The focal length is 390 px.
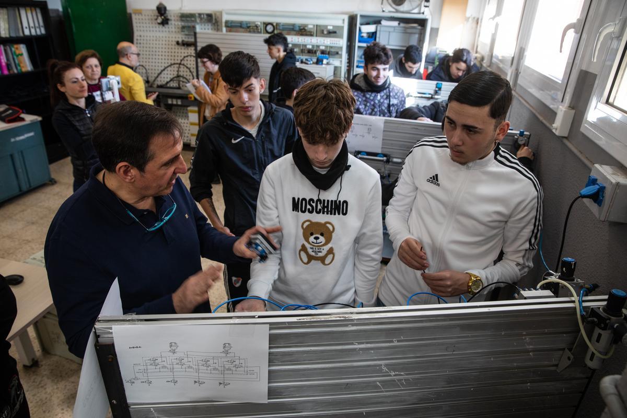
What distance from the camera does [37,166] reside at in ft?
13.4

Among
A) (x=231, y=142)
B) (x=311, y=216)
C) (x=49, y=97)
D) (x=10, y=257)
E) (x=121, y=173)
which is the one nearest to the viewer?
(x=121, y=173)

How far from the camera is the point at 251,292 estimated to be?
1.12 metres

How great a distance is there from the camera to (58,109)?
104 inches

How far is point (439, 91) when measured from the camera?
314 cm

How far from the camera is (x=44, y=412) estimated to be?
1889mm

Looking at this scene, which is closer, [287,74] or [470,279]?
[470,279]

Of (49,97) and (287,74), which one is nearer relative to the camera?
(287,74)

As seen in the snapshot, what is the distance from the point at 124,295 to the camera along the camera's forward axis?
105 cm

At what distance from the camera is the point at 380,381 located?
2.49 feet

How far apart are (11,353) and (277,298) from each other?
74.5 inches

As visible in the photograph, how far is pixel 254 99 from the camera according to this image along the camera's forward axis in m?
1.81

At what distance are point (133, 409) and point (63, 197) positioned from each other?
4023 mm

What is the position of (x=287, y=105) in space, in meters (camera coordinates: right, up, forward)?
(-0.17, 0.68, 2.57)

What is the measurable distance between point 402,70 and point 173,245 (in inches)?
151

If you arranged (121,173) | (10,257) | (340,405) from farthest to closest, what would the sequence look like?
(10,257) > (121,173) > (340,405)

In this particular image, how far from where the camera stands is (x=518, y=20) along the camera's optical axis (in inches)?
110

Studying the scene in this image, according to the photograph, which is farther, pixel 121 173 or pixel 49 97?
pixel 49 97

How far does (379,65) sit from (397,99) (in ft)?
0.95

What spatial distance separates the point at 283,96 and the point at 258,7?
3.54 meters

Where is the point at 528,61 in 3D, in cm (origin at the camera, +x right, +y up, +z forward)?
(133, 91, 239)

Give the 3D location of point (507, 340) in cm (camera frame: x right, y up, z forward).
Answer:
(38, -26, 76)

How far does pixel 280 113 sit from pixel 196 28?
424 centimetres
